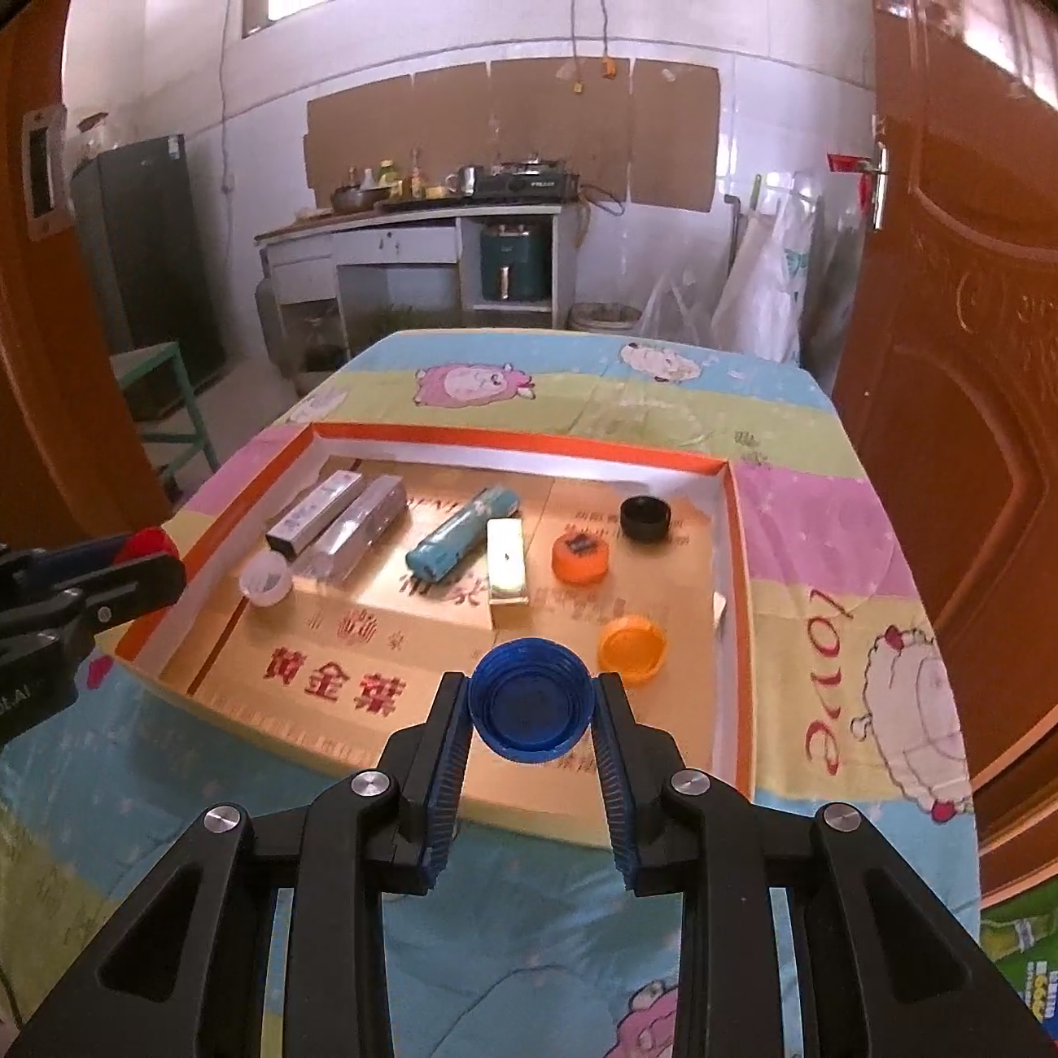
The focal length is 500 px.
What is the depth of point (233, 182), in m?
1.69
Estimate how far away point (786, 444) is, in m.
0.38
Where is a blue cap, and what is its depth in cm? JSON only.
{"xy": [528, 692], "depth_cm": 11.7}
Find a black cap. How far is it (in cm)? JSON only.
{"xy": [646, 516], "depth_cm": 28.6}
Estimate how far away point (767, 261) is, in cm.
105.5
